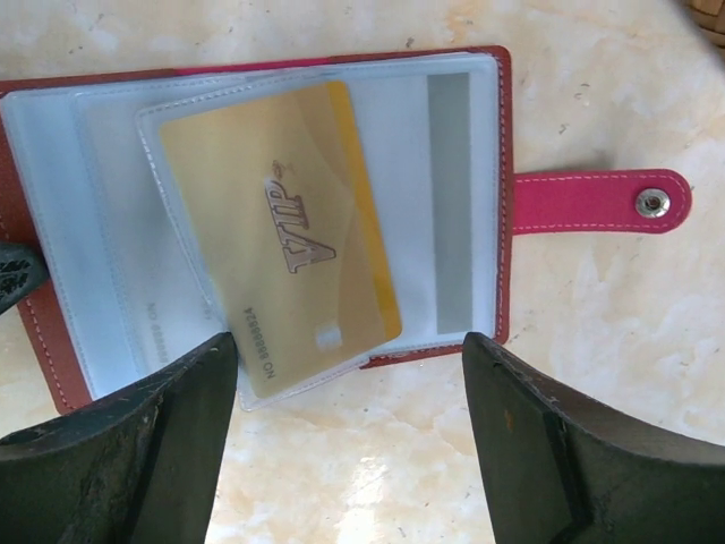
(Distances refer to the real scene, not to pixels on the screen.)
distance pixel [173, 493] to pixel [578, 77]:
0.169 meters.
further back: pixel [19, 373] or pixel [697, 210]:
Pixel [697, 210].
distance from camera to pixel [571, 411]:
0.087 meters.
